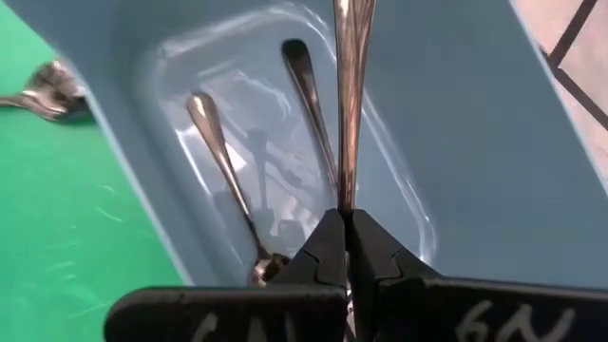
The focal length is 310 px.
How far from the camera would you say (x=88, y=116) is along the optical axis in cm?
20.3

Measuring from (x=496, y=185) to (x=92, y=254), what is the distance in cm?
25.8

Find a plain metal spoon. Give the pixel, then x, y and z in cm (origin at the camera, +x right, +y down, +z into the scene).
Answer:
(351, 95), at (1.5, -2.7, 10.9)

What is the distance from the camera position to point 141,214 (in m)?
0.204

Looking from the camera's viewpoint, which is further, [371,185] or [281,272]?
[371,185]

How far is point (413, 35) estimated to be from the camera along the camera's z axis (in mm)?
195

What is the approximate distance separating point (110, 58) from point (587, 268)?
10.71 inches

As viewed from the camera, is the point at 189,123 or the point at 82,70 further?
the point at 189,123

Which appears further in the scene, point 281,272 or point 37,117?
point 37,117

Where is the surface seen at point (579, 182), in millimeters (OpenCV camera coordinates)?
(137, 5, 155)

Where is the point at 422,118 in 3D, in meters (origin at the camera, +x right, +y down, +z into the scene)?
(0.081, -0.039, 0.219)

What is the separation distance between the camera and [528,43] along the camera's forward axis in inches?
5.82

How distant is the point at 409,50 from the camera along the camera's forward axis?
20.2 cm

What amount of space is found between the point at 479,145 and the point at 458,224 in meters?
0.062

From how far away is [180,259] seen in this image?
129 mm

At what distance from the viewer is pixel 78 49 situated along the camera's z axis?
13.9 cm

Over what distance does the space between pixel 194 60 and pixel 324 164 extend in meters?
0.123

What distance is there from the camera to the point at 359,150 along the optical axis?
247 millimetres
